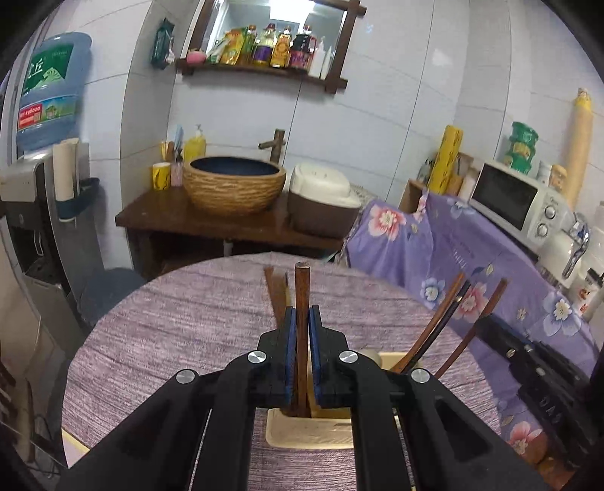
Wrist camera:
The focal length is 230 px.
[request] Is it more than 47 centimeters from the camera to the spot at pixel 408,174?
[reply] yes
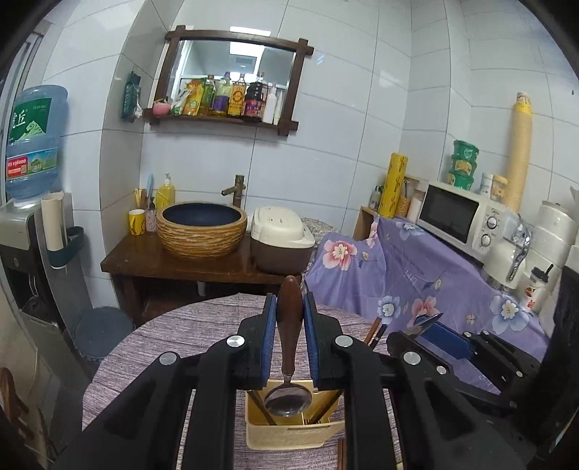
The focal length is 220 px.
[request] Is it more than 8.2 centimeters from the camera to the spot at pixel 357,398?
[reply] no
